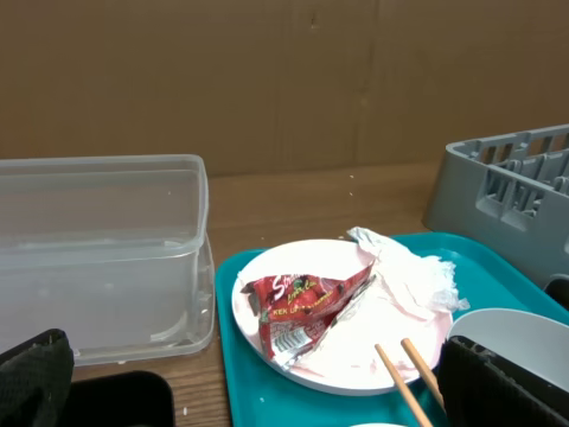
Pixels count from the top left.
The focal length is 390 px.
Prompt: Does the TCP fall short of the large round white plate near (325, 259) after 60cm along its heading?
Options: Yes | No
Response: No

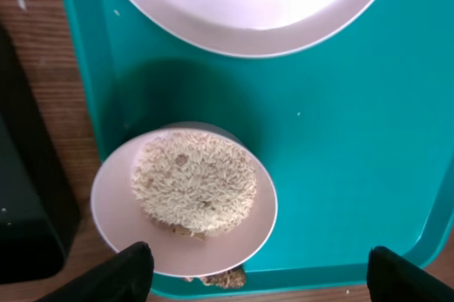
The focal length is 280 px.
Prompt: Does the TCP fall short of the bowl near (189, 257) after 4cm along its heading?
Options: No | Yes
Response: Yes

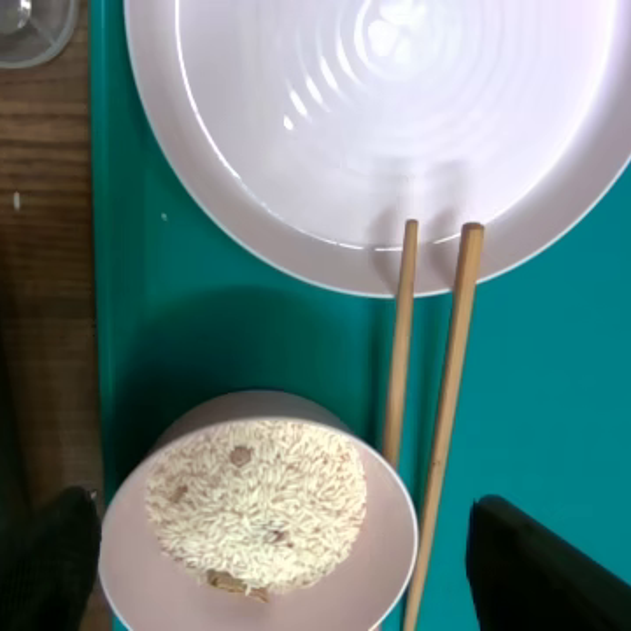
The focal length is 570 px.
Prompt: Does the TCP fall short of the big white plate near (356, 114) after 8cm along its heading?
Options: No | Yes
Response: Yes

